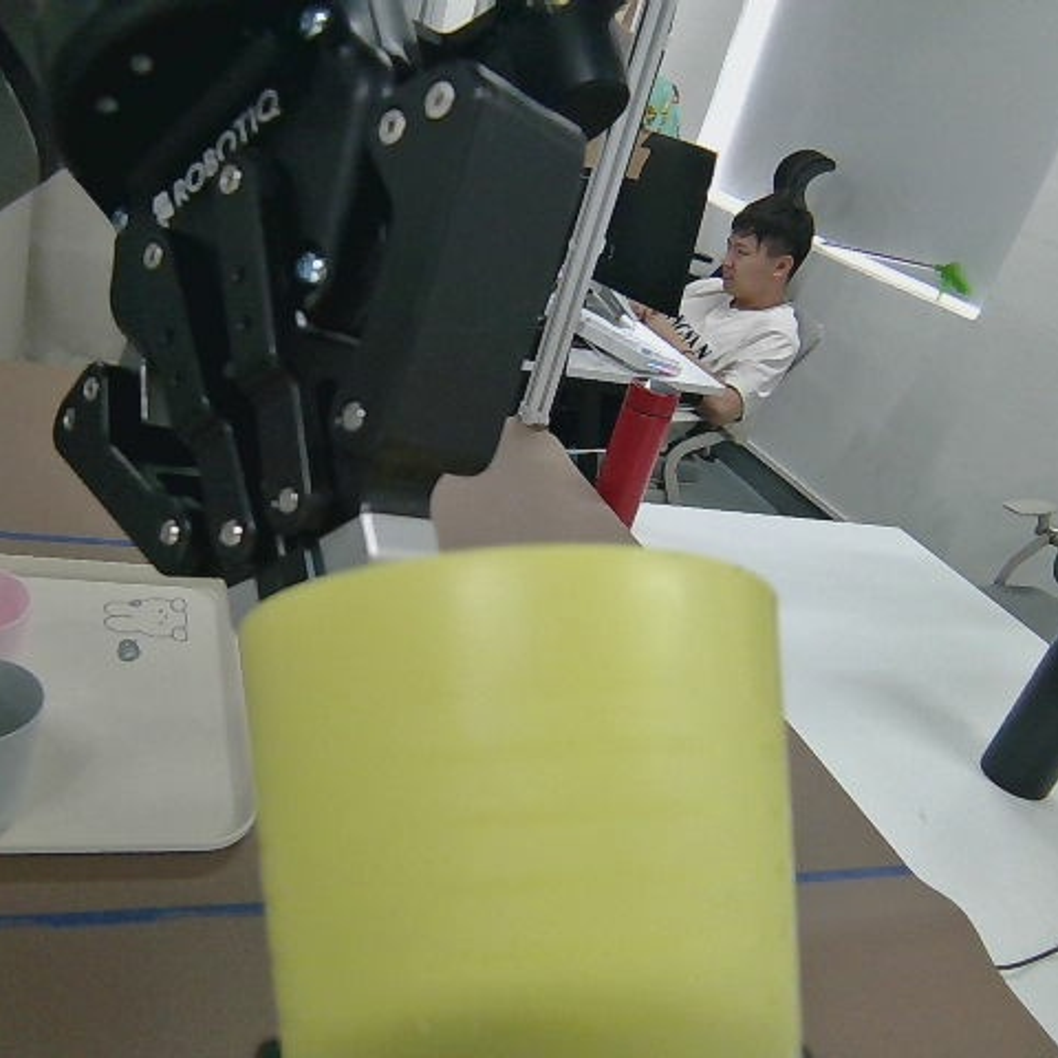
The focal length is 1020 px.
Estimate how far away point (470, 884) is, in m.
0.108
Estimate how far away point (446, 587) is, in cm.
11.2
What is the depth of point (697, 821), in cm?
11.3
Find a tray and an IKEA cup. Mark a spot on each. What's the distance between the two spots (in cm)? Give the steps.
Tray: pixel (142, 770), depth ≈ 66.3 cm
IKEA cup: pixel (523, 810), depth ≈ 10.8 cm
Gap in the image plane ≈ 24.1 cm
Depth gap = 66.3 − 10.8 = 55.5 cm
Straight-line distance = √(gap in the image plane² + depth gap²) = √(24.1² + 55.5²) = 60.5 cm
